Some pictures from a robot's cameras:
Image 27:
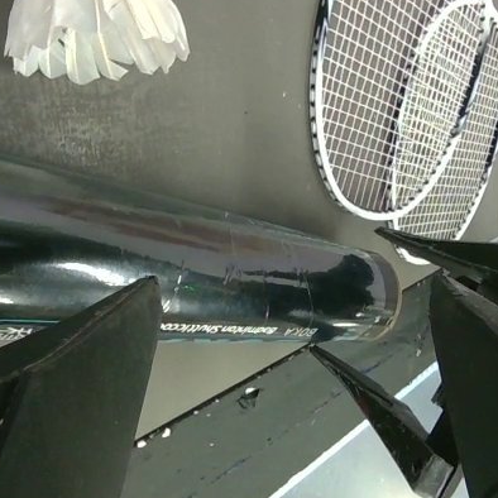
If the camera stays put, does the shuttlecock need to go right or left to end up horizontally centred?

Right

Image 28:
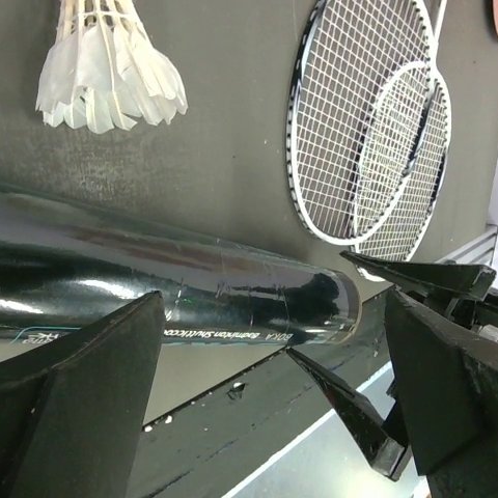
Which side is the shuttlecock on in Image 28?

Left

